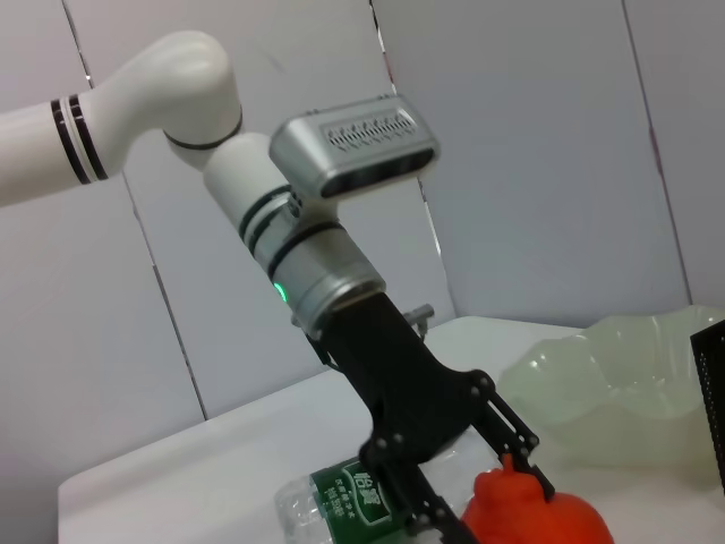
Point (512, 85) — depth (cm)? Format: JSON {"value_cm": 82.5}
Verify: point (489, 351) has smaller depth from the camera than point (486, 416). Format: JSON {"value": false}
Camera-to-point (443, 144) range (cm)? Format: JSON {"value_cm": 97.0}
